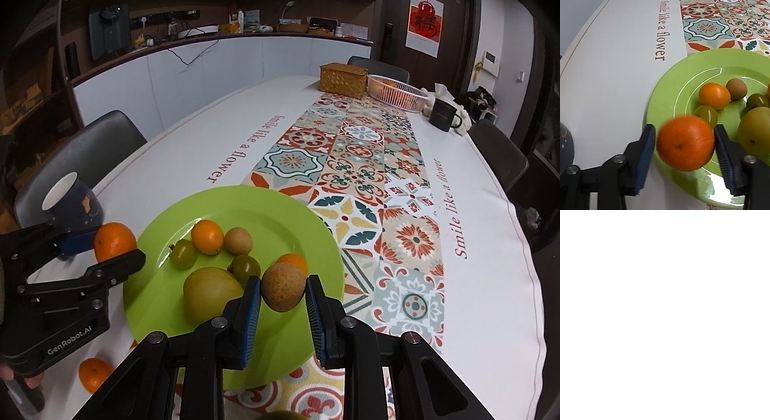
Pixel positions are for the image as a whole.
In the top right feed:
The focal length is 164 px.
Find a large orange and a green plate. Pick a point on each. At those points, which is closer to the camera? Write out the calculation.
Large orange: pixel (685, 142), depth ≈ 9.4 cm
Green plate: pixel (742, 63), depth ≈ 23.7 cm
Comparison: 9.4 < 23.7
Closer: large orange
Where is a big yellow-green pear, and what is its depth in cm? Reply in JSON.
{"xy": [761, 130], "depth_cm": 13.6}
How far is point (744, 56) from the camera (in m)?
0.241
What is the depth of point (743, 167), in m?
0.070
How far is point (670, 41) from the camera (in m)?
0.305
